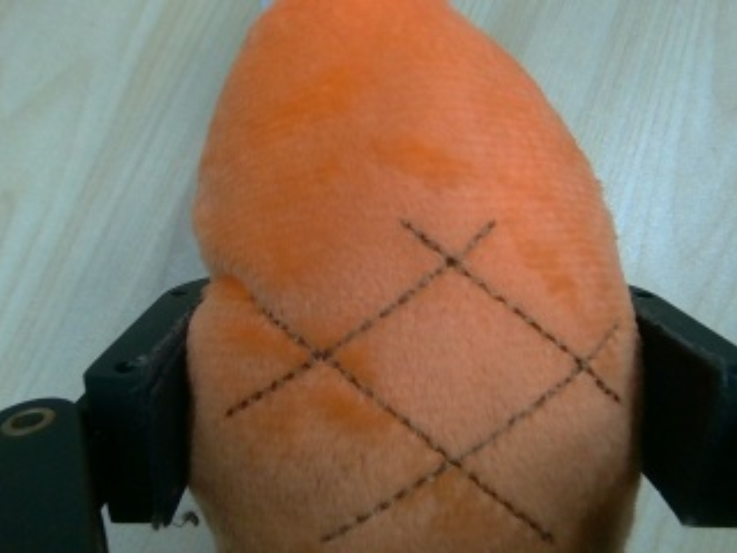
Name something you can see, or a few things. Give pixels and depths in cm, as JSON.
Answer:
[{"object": "drumstick", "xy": [413, 335], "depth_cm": 6.2}]

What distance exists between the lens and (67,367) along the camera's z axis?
0.403 ft

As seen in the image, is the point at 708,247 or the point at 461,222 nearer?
the point at 461,222

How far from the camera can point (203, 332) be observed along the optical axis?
0.231ft

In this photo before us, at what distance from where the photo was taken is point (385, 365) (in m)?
0.062

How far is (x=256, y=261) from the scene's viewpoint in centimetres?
6.7

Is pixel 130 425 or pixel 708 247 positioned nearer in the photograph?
pixel 130 425

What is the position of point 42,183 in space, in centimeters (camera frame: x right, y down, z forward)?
(-8.7, -2.5, 13.1)

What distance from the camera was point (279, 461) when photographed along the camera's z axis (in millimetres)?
64

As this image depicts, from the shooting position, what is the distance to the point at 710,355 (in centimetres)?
6.9

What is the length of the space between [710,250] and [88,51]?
0.578 feet

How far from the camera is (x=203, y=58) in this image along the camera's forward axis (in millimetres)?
137

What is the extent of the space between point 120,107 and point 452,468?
0.128 m

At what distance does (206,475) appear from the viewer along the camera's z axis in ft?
0.231

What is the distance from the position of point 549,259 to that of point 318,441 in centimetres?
3.8

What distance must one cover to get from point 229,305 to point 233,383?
1.1cm

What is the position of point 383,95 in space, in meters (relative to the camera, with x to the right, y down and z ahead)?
(0.002, -0.024, 0.066)

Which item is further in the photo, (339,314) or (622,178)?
(622,178)
